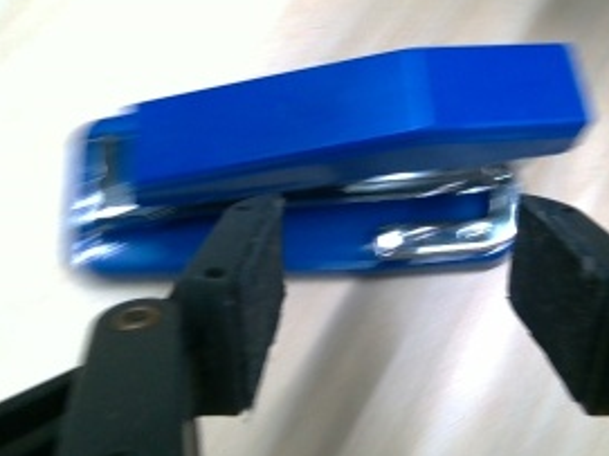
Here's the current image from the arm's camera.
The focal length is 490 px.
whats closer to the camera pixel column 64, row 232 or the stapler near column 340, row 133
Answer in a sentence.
That would be the stapler near column 340, row 133.
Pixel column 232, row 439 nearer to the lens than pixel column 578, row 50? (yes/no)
Yes
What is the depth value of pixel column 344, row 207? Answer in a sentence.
I'd estimate 0.146 m.
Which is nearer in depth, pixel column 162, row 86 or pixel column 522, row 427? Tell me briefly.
Pixel column 522, row 427, by the look of it.
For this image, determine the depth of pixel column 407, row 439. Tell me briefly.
0.135 m.
